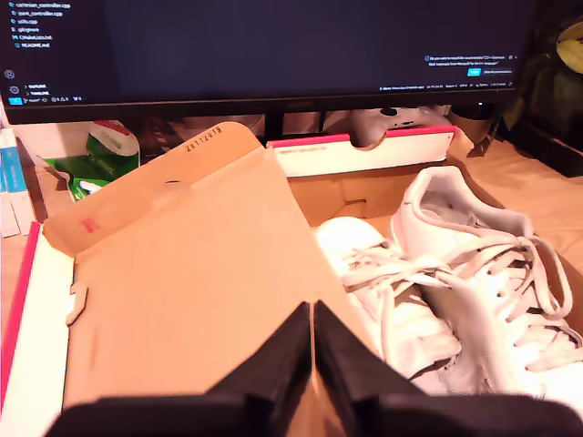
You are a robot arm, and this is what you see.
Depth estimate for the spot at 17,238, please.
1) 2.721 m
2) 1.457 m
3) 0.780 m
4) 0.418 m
4) 0.418 m

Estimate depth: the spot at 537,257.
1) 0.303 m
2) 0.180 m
1) 0.303 m

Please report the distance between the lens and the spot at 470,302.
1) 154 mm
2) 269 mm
2) 269 mm

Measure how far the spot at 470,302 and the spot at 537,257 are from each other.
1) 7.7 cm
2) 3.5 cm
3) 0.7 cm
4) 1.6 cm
1) 7.7 cm

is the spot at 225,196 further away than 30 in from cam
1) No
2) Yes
1) No

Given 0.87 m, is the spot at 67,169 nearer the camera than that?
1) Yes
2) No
1) Yes

